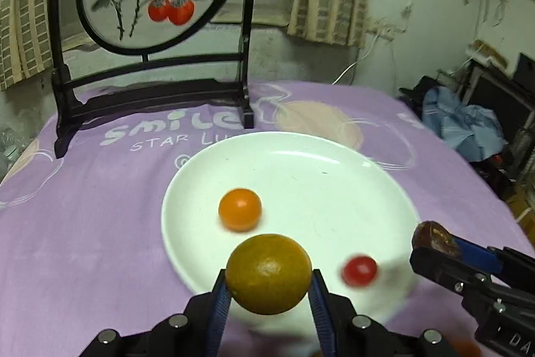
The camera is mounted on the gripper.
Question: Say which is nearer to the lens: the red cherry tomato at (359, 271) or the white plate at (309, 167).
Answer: the red cherry tomato

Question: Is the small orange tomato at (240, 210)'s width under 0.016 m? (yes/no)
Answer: no

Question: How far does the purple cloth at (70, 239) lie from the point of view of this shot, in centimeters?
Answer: 19.5 cm

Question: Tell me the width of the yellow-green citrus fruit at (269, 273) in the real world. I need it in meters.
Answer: 0.041 m

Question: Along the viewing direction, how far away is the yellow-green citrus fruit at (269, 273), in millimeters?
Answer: 106 mm

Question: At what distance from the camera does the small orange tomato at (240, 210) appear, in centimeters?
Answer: 20.8 cm

